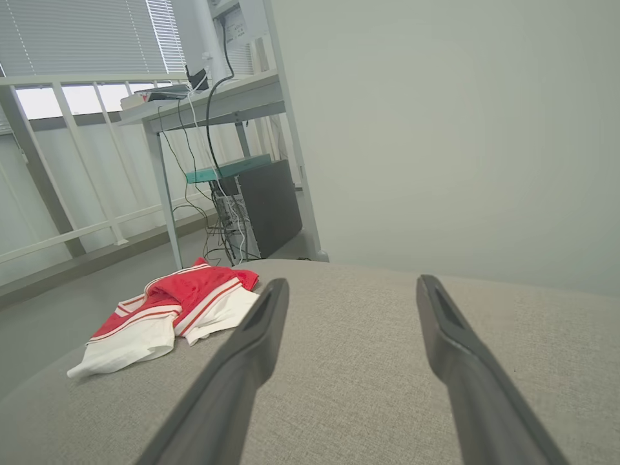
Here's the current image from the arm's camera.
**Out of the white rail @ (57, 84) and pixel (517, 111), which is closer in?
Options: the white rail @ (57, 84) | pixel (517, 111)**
pixel (517, 111)

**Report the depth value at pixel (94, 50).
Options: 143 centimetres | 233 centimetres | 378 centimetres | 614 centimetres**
233 centimetres

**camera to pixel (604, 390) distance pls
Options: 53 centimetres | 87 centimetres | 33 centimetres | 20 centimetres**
20 centimetres

